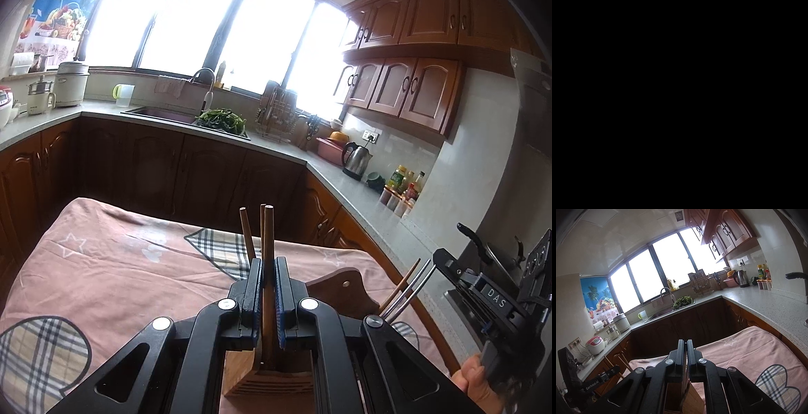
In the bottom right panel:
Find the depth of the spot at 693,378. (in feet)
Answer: Approximately 0.2 ft.
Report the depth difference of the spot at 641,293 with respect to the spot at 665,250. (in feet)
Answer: The spot at 641,293 is farther by 1.1 ft.
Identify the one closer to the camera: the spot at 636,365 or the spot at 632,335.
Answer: Looks like the spot at 636,365.
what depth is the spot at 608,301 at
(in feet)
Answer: 5.7 ft or so.
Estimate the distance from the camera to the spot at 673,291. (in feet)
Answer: Roughly 5.4 ft.
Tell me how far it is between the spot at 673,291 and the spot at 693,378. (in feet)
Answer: About 5.5 ft, straight-line.
